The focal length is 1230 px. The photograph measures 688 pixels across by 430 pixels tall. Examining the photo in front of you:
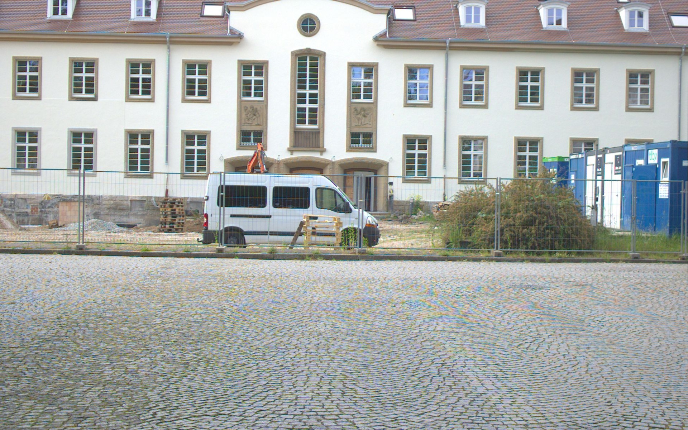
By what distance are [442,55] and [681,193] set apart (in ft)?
105

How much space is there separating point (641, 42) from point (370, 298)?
1998 inches

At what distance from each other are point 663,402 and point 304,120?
2214 inches

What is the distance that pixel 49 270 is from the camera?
864 inches

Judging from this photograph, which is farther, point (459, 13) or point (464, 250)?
point (459, 13)

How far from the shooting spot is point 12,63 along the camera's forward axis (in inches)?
2545

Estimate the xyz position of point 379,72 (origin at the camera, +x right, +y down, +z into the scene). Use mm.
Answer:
(2009, -7310, 65281)

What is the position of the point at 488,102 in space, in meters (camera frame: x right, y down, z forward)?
(7.80, -5.71, 65.15)

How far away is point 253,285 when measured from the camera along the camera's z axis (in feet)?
64.3

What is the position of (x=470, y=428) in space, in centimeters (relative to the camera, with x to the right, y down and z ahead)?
(84, 141, 800)

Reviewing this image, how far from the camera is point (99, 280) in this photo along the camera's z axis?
20.0 meters

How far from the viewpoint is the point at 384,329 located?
44.4ft

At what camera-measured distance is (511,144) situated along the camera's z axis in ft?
214

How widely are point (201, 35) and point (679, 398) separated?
56851 millimetres

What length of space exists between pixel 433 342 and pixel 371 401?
369 centimetres

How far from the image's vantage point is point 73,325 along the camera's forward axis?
13770 millimetres

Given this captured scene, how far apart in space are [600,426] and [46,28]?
59.4 metres

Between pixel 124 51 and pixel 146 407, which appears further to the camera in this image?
pixel 124 51

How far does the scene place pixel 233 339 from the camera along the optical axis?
41.0 ft

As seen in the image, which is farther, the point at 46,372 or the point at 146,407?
the point at 46,372

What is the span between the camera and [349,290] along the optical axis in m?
18.9

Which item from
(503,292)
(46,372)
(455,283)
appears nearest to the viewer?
(46,372)

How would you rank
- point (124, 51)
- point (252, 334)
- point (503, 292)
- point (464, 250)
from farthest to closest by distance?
point (124, 51) → point (464, 250) → point (503, 292) → point (252, 334)
